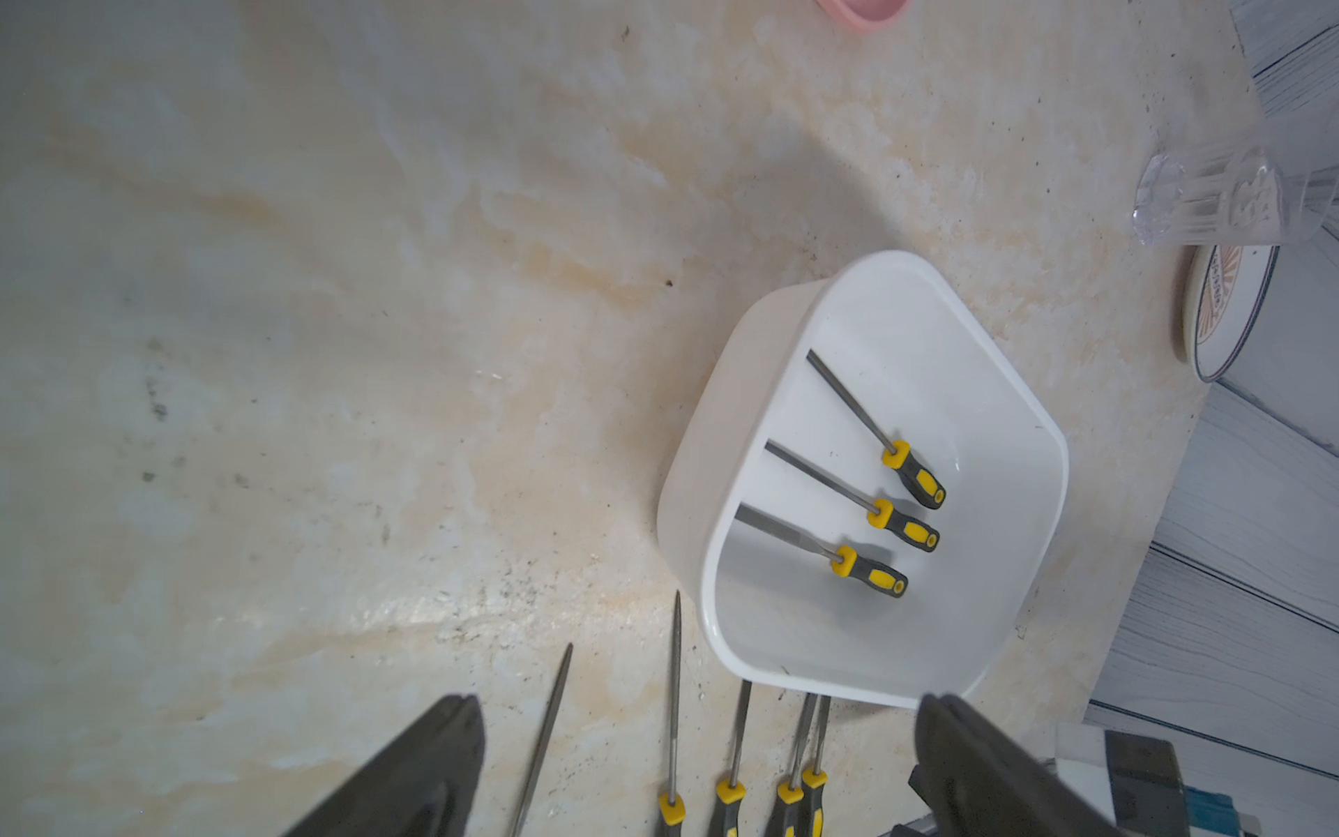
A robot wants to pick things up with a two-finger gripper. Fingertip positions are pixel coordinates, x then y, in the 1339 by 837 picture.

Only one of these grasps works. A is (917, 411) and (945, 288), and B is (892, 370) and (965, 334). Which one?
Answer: A

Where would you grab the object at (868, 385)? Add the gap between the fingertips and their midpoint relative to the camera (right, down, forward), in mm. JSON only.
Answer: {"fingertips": [[823, 508], [844, 462]], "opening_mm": 28, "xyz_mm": [88, 26, 271]}

